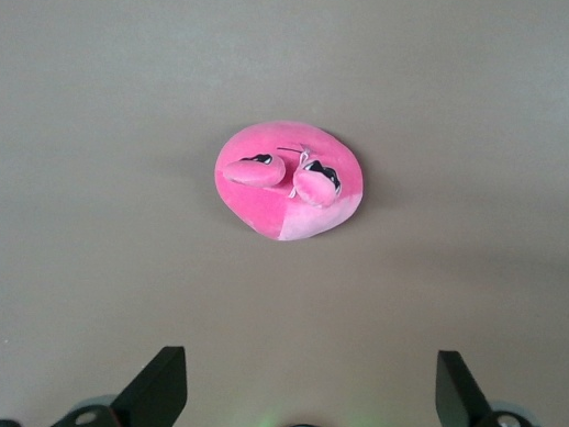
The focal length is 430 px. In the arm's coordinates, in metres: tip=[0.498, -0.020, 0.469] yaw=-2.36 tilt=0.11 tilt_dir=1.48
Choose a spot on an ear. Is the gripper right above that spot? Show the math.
Ear: at (263, 170)
Going straight down, the gripper lands at: (357, 210)
Offset right in the picture ≈ -0.084 m
Offset up in the picture ≈ 0.068 m
Picture right, in the arm's axes = (cos(yaw), sin(yaw)) = (cos(-2.36), sin(-2.36)) = (-0.710, -0.704)
Picture up, in the arm's axes = (-sin(yaw), cos(yaw)) = (0.704, -0.710)
Move = offset right * picture right + offset up * picture up = -0.084 * (-0.710, -0.704) + 0.068 * (0.704, -0.710) = (0.108, 0.011) m
New position = tip + move = (0.498, -0.020) + (0.108, 0.011) = (0.606, -0.009) m
Distance to move = sqrt(0.108^2 + 0.011^2) = 0.109 m
Lined up (within 0.02 m)? 0.109 >= 0.02, so no
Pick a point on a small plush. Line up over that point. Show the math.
Small plush: at (287, 178)
Going straight down, the gripper lands at: (357, 210)
Offset right in the picture ≈ -0.069 m
Offset up in the picture ≈ 0.057 m
Picture right, in the arm's axes = (cos(yaw), sin(yaw)) = (cos(-2.36), sin(-2.36)) = (-0.710, -0.704)
Picture up, in the arm's axes = (-sin(yaw), cos(yaw)) = (0.704, -0.710)
Move = offset right * picture right + offset up * picture up = -0.069 * (-0.710, -0.704) + 0.057 * (0.704, -0.710) = (0.089, 0.008) m
New position = tip + move = (0.498, -0.020) + (0.089, 0.008) = (0.587, -0.012) m
Distance to move = sqrt(0.089^2 + 0.008^2) = 0.089 m
Already lined up (within 0.02 m)? 0.089 >= 0.02, so no
